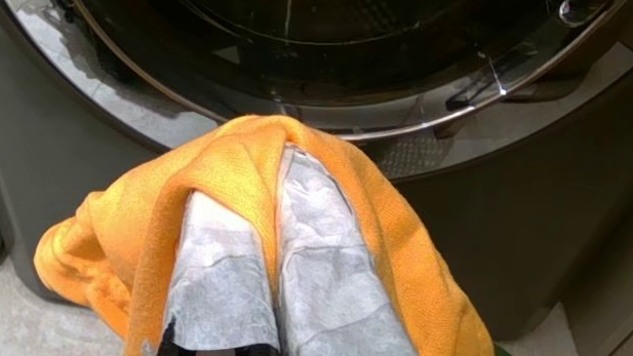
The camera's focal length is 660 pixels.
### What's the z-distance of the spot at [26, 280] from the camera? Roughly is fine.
Approximately 0.81 meters.

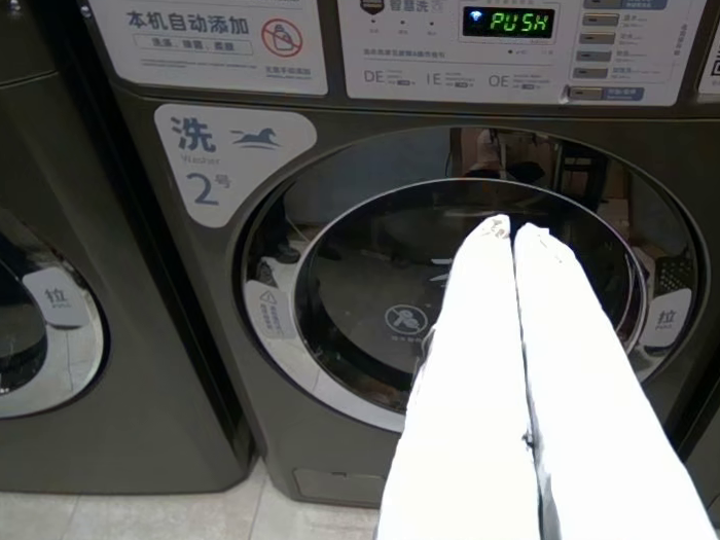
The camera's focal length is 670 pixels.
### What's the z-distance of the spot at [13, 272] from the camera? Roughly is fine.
Approximately 0.85 meters.

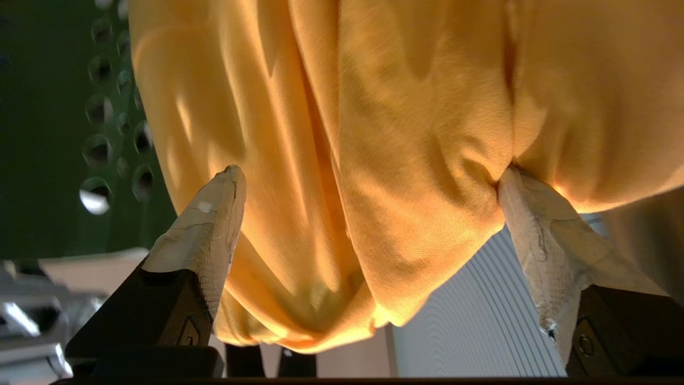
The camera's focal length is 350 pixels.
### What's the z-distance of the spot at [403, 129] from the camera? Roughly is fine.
Approximately 0.12 meters.

